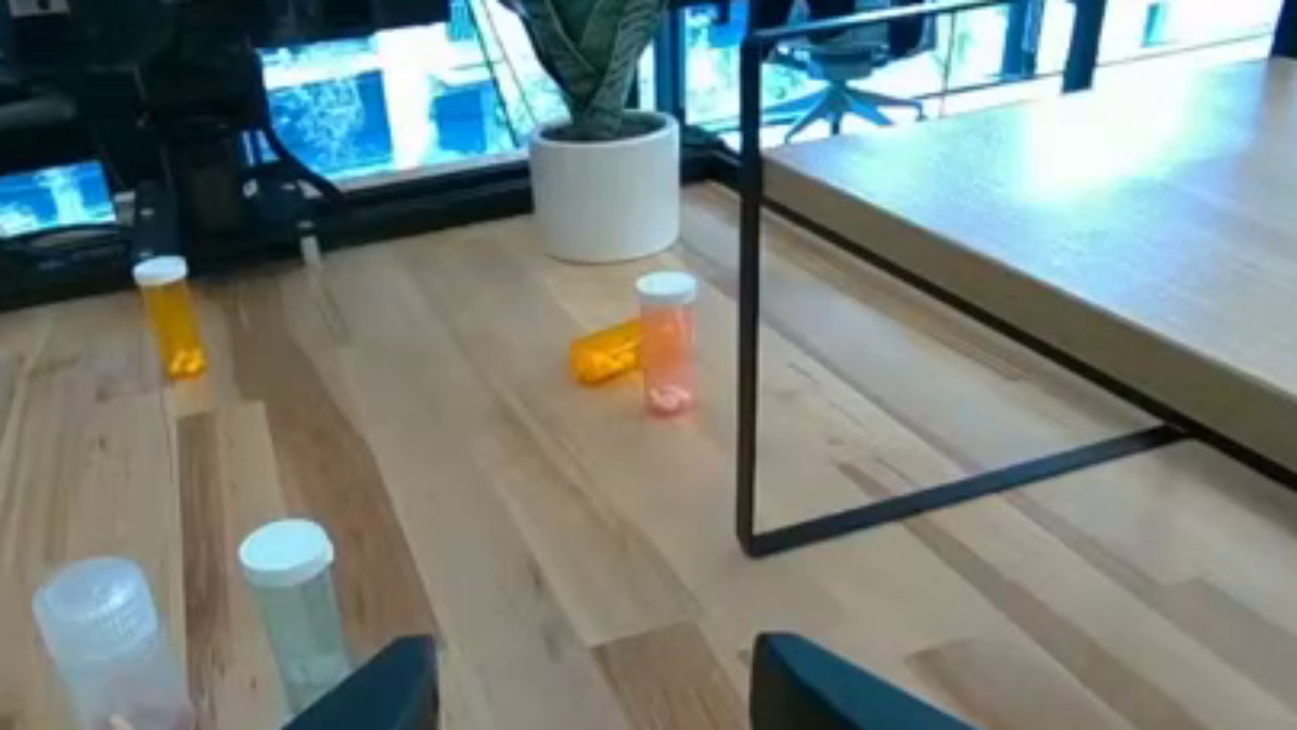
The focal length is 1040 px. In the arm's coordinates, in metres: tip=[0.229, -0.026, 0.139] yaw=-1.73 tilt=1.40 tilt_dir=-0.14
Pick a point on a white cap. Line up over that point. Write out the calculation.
White cap: at (283, 555)
Where the gripper would land: below the picture
Error right in the picture ≈ -0.090 m
Error up in the picture ≈ 0.175 m
Picture right, in the arm's axes = (cos(yaw), sin(yaw)) = (cos(-1.73), sin(-1.73)) = (-0.159, -0.987)
Picture up, in the arm's axes = (-sin(yaw), cos(yaw)) = (0.987, -0.159)
Move = error right × picture right + error up × picture up = -0.090 × (-0.159, -0.987) + 0.175 × (0.987, -0.159) = (0.187, 0.061) m
Target = tip + move = (0.229, -0.026) + (0.187, 0.061) = (0.416, 0.035) m
Distance to move = √(0.187² + 0.061²) = 0.197 m
Lined up to begin with (within 0.02 m)? 0.197 ≥ 0.02, so no
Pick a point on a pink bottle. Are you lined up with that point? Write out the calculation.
Pink bottle: at (667, 289)
Where the gripper would land: below the picture
Error right in the picture ≈ 0.048 m
Error up in the picture ≈ 0.355 m
Picture right, in the arm's axes = (cos(yaw), sin(yaw)) = (cos(-1.73), sin(-1.73)) = (-0.159, -0.987)
Picture up, in the arm's axes = (-sin(yaw), cos(yaw)) = (0.987, -0.159)
Move = error right × picture right + error up × picture up = 0.048 × (-0.159, -0.987) + 0.355 × (0.987, -0.159) = (0.343, -0.104) m
Target = tip + move = (0.229, -0.026) + (0.343, -0.104) = (0.572, -0.130) m
Distance to move = √(0.343² + (-0.104)²) = 0.358 m
Lined up (within 0.02 m)? 0.358 ≥ 0.02, so no
